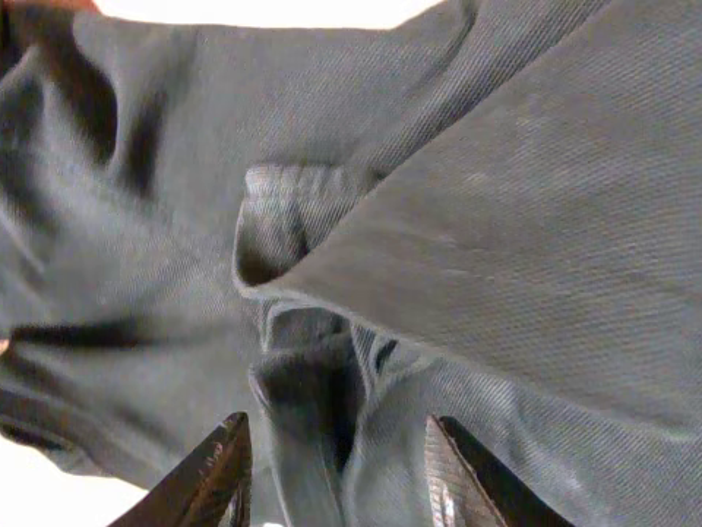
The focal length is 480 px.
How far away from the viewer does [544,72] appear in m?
0.112

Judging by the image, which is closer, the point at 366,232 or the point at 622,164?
the point at 622,164

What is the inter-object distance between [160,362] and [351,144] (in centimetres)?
11.3

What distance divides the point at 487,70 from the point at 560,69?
17 millimetres

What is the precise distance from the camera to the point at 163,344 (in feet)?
0.602

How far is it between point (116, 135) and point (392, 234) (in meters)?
0.117

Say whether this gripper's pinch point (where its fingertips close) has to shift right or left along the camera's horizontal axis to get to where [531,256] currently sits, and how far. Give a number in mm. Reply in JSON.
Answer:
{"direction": "right", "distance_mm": 44}

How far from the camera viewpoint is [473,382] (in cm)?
13.3

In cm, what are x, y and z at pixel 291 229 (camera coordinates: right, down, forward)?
(-1.8, -1.1, 14.5)

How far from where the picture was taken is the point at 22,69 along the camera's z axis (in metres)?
0.181

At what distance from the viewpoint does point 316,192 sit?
0.463 feet

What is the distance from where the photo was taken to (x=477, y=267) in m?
0.119

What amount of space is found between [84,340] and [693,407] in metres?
0.213

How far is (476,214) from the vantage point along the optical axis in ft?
0.394

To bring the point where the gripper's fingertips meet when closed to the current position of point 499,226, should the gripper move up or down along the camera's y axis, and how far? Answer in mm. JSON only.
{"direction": "up", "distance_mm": 44}

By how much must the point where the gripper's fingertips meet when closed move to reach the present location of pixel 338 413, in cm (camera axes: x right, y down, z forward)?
(-0.4, 1.4, 6.0)

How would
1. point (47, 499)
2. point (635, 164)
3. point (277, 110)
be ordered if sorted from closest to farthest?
point (635, 164), point (277, 110), point (47, 499)

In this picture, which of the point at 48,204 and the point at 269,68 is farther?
the point at 48,204

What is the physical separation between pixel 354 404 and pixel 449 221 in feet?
0.223

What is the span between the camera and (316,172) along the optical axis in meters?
0.141

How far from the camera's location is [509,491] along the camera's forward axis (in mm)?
63

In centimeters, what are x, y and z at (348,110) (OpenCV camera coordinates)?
(-0.1, -4.4, 13.7)

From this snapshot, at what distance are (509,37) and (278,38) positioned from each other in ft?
0.219

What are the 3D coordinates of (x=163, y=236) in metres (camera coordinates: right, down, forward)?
(-0.069, -0.010, 0.173)

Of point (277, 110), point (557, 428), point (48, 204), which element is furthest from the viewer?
point (48, 204)

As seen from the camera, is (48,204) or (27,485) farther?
(27,485)

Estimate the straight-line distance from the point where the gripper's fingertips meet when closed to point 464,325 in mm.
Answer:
40
